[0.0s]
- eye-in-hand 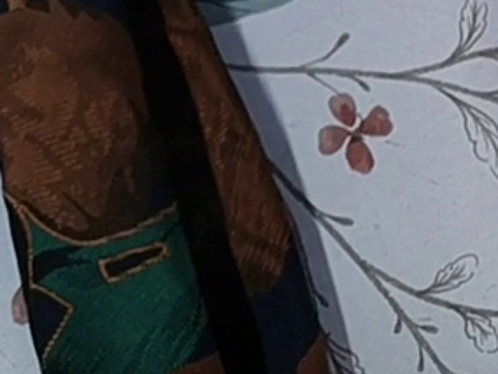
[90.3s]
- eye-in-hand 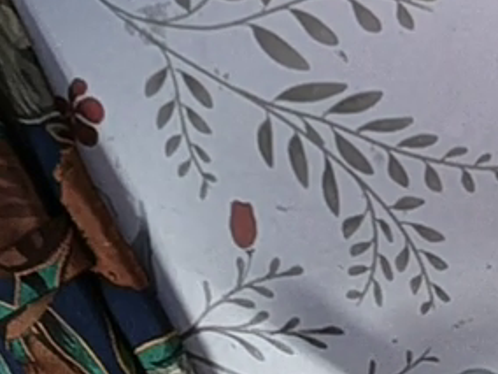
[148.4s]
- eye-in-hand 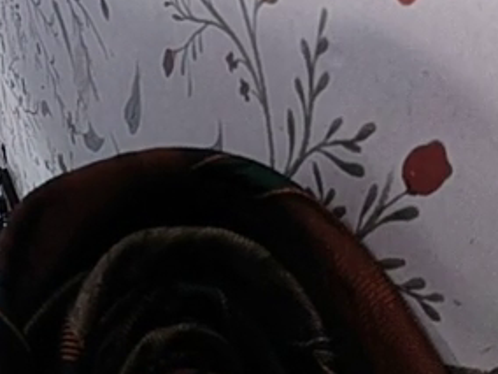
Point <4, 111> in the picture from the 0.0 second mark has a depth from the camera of 3.7 inches.
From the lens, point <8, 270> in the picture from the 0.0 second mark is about 4.2 inches away.
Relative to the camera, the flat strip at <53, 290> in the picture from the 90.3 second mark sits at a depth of 5.0 inches.
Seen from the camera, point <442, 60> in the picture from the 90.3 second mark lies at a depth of 3.8 inches.
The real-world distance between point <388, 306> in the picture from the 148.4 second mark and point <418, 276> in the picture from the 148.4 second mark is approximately 0.3 inches.
